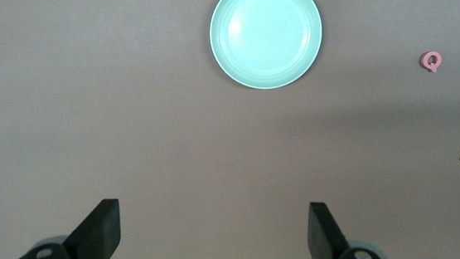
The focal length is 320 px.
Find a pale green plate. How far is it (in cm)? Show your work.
Position in the image: (266, 26)
Opposite edges: (210, 32), (321, 32)
Size in pixels = 321 - 210 = 111 px
Real size ~ 19.9 cm
Distance = focal length * real size / size in pixels = 320 * 19.9 / 111 = 57.4 cm
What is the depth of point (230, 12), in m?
0.586
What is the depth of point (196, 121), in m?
0.632
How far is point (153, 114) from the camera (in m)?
0.633
